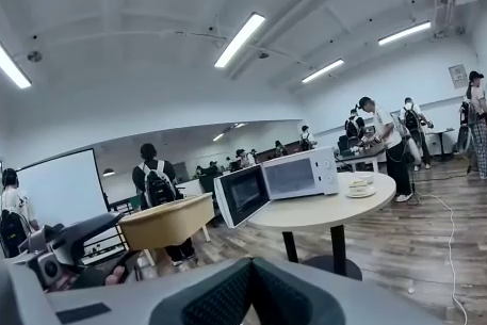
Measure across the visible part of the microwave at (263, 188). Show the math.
True size ≈ 58.8 cm
Opposite edges: (218, 204), (335, 165)
Size in the image = √((335 - 218)² + (204 - 165)²) = 123 px
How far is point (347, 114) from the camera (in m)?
4.485
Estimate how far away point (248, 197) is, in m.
0.826
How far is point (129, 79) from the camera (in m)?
2.451
